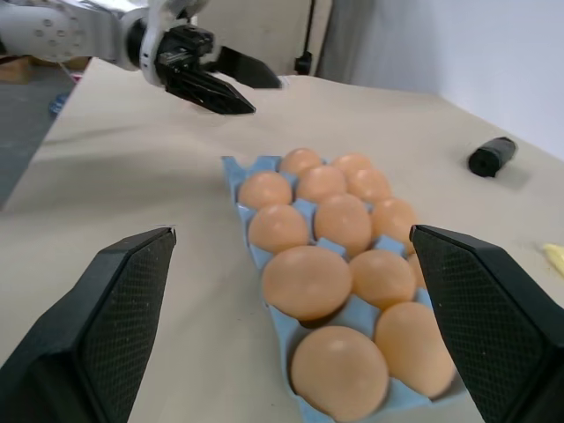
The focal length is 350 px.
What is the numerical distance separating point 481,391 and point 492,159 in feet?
1.66

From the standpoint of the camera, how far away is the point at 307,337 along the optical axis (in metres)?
0.18

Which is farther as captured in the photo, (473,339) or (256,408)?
(256,408)

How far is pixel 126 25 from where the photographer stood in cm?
30.9

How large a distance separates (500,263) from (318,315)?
134 mm

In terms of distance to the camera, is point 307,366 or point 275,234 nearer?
point 307,366

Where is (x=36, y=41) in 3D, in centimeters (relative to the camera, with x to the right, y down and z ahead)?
(-21.1, -14.9, 30.3)

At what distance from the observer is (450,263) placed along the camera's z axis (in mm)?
82

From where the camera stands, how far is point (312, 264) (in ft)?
0.65

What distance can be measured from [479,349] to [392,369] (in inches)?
4.78

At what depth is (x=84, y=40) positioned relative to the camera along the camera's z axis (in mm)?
313

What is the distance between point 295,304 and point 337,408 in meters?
0.06

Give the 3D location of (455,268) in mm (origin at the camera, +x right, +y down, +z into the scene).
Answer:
(41, 13, 80)

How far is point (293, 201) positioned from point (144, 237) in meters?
0.20

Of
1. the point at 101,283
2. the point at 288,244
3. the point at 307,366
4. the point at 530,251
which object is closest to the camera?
the point at 101,283

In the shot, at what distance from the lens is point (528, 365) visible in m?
0.06

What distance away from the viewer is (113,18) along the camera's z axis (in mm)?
306

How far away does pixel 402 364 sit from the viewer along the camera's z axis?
0.578 feet

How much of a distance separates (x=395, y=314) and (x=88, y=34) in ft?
1.12

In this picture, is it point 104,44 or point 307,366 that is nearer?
point 307,366

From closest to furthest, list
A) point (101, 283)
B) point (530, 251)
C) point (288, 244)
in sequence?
point (101, 283), point (288, 244), point (530, 251)

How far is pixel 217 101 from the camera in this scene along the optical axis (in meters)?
0.30

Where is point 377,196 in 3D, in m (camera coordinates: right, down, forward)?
(0.090, -0.013, 0.309)
